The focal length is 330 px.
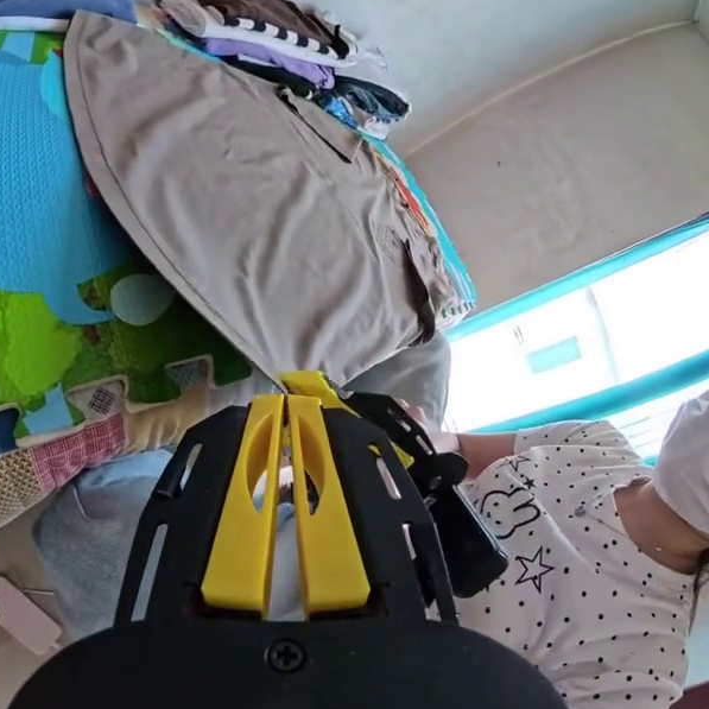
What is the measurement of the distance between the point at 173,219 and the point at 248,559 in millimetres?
343

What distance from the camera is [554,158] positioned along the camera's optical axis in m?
1.68

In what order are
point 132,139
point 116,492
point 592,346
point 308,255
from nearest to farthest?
point 116,492 < point 132,139 < point 308,255 < point 592,346

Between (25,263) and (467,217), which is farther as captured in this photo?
(467,217)

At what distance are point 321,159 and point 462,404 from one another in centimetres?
220.1

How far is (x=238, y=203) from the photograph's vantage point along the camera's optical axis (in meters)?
0.39

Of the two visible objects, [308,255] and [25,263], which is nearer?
[25,263]

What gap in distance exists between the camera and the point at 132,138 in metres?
0.28

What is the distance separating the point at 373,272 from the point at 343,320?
0.17m

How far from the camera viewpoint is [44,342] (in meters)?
0.17

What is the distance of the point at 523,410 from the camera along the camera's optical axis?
7.590 feet

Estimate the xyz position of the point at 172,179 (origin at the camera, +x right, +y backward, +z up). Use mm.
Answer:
(-195, -314, 204)

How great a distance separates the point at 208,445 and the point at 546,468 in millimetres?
467

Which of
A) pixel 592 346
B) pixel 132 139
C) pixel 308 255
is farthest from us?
pixel 592 346

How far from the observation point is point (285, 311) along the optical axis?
0.39 metres

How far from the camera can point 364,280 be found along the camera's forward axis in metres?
0.55

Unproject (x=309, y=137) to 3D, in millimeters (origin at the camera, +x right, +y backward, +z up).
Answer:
(-81, -662, 488)

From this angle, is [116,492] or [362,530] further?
[116,492]

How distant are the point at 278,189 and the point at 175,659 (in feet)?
1.76

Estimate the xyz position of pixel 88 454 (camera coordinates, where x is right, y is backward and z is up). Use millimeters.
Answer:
(-207, -198, -75)

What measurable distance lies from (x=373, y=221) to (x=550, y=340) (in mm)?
1933

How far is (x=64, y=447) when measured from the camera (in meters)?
0.18

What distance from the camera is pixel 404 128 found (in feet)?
5.72
